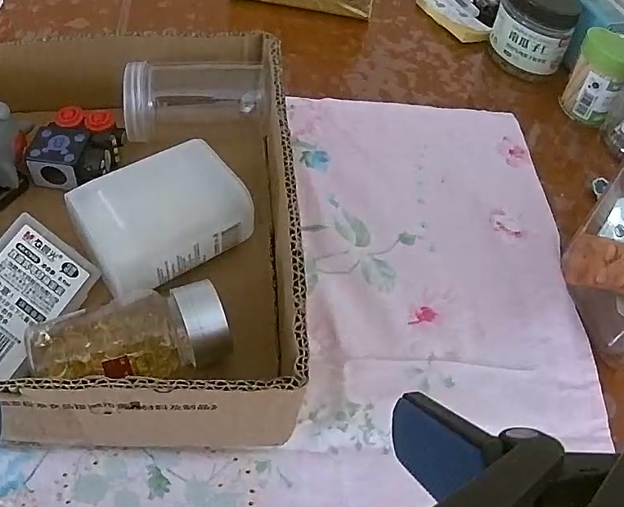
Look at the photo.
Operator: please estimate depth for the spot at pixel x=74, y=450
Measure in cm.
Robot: Close to 27.5cm.
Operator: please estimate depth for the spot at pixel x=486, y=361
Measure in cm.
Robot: It's 34.0cm away.
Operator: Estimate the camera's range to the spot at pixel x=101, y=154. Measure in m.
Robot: Approximately 0.346m.
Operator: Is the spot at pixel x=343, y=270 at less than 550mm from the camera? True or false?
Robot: true
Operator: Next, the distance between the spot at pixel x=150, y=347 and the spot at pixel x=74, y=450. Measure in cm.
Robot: roughly 7.6cm
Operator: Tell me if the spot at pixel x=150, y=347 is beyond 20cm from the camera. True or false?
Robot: true
